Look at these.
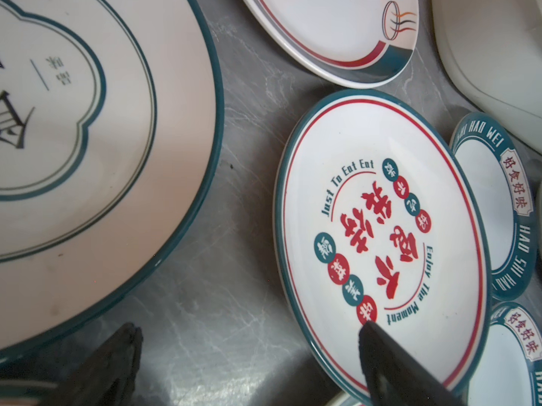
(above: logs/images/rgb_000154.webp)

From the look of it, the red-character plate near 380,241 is 8 inches from the camera.
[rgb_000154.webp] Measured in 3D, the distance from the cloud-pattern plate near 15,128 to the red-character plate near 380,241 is 9 inches.
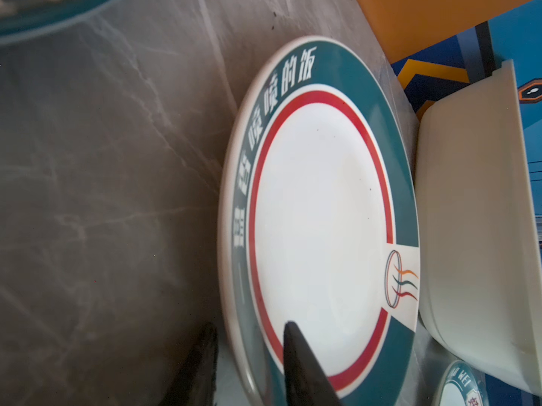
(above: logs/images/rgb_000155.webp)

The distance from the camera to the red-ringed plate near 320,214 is 6 inches.
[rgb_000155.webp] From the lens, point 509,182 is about 9 inches away.
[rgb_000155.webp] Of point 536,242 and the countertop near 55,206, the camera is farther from point 536,242.
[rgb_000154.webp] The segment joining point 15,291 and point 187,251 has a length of 3 inches.
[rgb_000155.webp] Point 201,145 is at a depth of 4 inches.
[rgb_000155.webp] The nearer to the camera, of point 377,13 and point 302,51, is point 302,51.
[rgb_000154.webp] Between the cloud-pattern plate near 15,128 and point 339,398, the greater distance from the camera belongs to point 339,398.
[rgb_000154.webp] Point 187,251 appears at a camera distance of 5 inches.
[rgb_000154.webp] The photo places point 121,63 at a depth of 5 inches.
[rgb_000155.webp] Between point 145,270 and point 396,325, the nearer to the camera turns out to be point 145,270.
